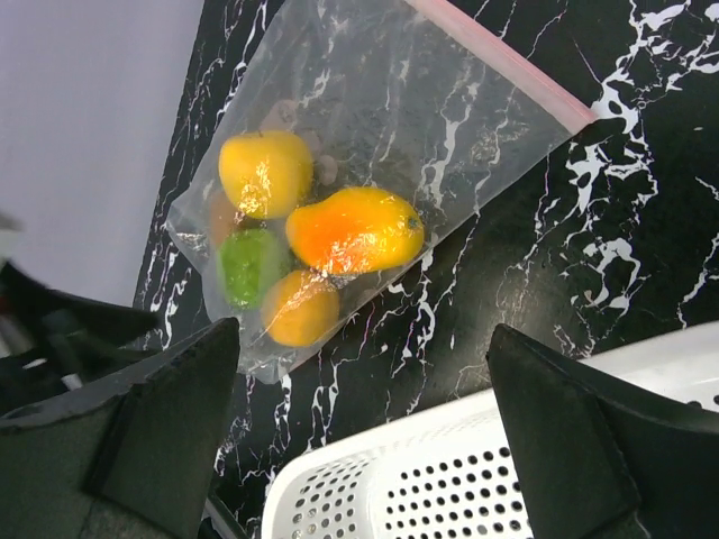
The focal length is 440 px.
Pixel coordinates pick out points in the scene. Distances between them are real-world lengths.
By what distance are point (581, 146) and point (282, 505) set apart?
298mm

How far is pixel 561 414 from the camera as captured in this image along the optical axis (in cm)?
9.3

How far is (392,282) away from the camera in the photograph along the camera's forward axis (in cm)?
34.2

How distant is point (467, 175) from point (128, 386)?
264 mm

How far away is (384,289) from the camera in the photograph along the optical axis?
34.7cm

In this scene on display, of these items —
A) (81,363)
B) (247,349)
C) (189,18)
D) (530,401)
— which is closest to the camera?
(530,401)

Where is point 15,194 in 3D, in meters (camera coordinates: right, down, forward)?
(-0.420, -0.096, 0.523)

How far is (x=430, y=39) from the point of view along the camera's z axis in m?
0.328

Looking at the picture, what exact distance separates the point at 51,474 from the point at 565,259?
0.265 m

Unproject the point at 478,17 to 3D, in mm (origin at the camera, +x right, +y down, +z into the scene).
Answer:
(80, -180, 305)

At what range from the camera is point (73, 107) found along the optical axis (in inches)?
20.81

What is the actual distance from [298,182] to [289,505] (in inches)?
9.77

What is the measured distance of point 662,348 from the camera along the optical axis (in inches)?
6.32

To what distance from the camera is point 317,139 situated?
0.399 m

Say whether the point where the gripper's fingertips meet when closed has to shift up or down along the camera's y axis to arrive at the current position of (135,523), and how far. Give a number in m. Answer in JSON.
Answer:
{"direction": "down", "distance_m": 0.029}

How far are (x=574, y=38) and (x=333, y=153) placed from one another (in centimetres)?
20.1

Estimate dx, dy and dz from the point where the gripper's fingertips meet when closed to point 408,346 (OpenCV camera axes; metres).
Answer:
(0.035, 0.035, 0.183)

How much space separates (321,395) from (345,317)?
0.261 ft

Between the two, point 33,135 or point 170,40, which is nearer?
point 33,135

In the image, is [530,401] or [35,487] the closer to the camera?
[35,487]

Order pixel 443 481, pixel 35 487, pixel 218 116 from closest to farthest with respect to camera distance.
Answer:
pixel 35 487, pixel 443 481, pixel 218 116

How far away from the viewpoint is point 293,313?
33.3cm

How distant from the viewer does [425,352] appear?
32.3 centimetres

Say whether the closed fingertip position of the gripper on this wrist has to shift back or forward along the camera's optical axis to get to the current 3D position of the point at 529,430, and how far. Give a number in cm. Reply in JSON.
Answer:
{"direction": "back", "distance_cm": 3.8}

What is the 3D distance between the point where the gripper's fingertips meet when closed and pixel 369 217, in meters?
0.149

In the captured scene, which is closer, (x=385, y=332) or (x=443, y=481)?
(x=443, y=481)

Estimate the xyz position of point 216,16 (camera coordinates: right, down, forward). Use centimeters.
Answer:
(-17.3, -30.2, 51.0)
